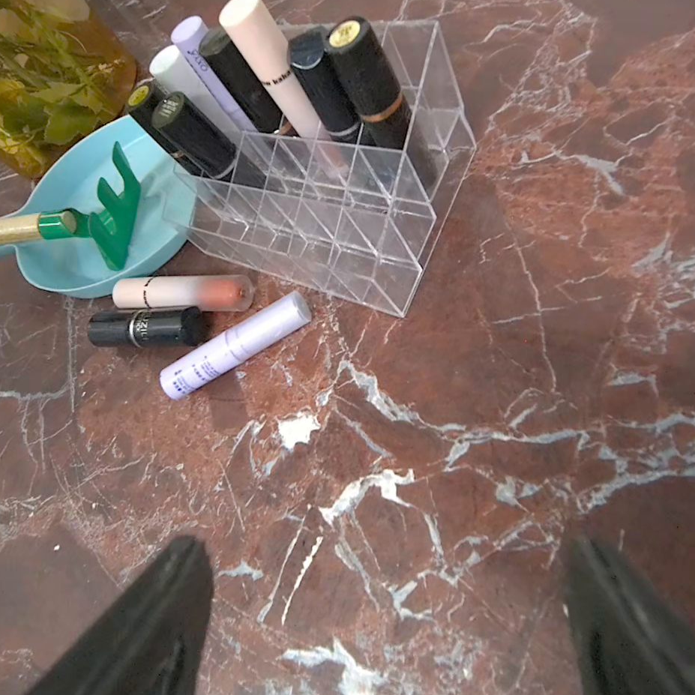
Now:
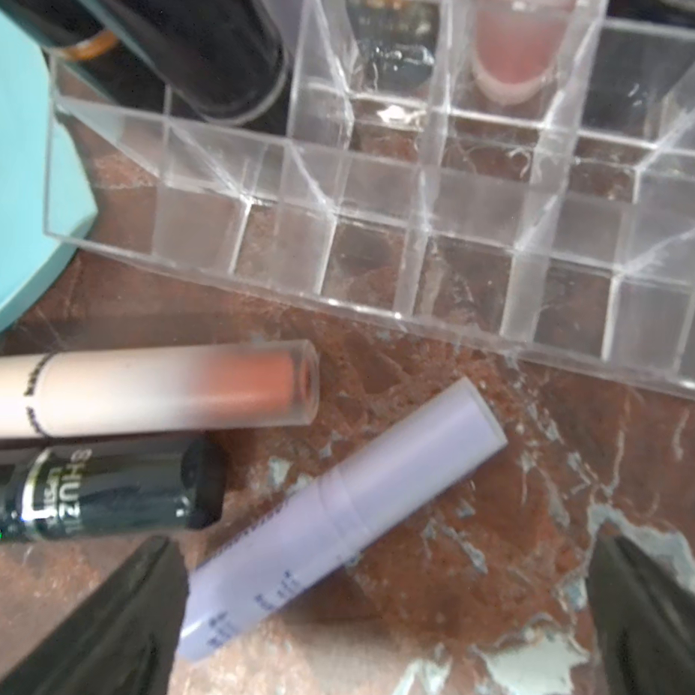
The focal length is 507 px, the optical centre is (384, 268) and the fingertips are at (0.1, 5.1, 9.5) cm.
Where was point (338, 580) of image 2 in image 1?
[232, 381]
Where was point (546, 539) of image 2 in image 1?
[319, 373]
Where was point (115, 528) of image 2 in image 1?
[157, 340]
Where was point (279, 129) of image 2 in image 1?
[229, 179]
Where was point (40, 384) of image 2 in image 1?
[149, 285]
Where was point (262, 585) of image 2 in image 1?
[197, 367]
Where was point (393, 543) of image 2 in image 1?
[258, 369]
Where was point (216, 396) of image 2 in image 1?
[205, 295]
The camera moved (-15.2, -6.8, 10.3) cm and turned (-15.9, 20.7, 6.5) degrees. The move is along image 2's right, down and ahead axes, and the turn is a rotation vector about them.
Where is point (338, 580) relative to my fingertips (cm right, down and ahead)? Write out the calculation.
Same point in image 1: (232, 381)
Lens distortion: small
Without the rotation = (232, 381) rotated by (15.9, -20.7, -6.5) degrees = (14, 276)
Shift in x = 14 - 338 = -324 px
Pixels from centre = 14 - 384 = -370 px
Depth = (focal length * move right - pixels from centre * move ahead) / shift = (507 * (-15.2) - (-370) * 10.3) / (-324) = (-7706.4 - (-3811)) / (-324) = -3895.4 / (-324) = 12.0 cm
Right of the camera ~ -1.1 cm
Down from the camera ~ 6.9 cm
From the fingertips = (right, down, depth) - fingertips = (-1.1, 6.9, 12.0) - (0.1, 5.1, 9.5) = (-1.2, 1.8, 2.5) cm
Is that point where the fingertips would close? no
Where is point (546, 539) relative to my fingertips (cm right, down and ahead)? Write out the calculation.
Same point in image 1: (319, 373)
Lens distortion: small
Without the rotation = (319, 373) rotated by (15.9, -20.7, -6.5) degrees = (123, 252)
Shift in x = 123 - 546 = -423 px
Pixels from centre = 123 - 384 = -261 px
Depth = (focal length * move right - pixels from centre * move ahead) / shift = (507 * (-15.2) - (-261) * 10.3) / (-423) = (-7706.4 - (-2688.3)) / (-423) = -5018.1 / (-423) = 11.9 cm
Right of the camera ~ 3.8 cm
Down from the camera ~ 5.9 cm
From the fingertips = (right, down, depth) - fingertips = (3.8, 5.9, 11.9) - (0.1, 5.1, 9.5) = (3.7, 0.8, 2.4) cm
Is that point where the fingertips would close? no
